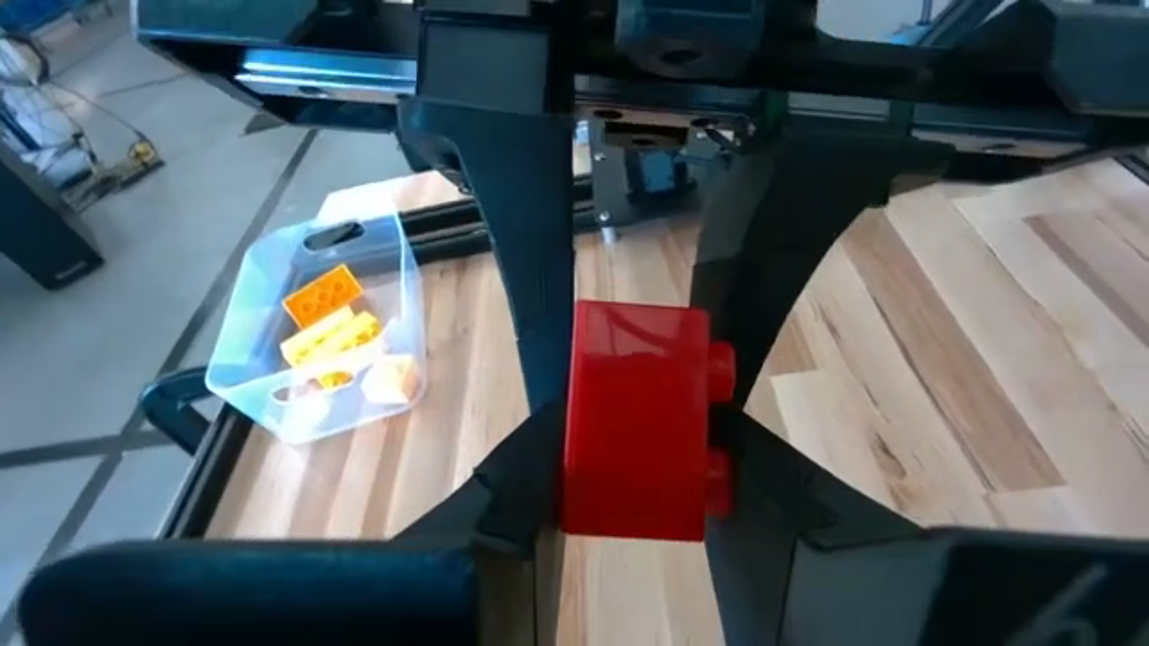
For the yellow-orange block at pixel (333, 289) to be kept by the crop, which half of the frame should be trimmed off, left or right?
Right
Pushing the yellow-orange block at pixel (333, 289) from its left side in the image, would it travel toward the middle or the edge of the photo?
The middle
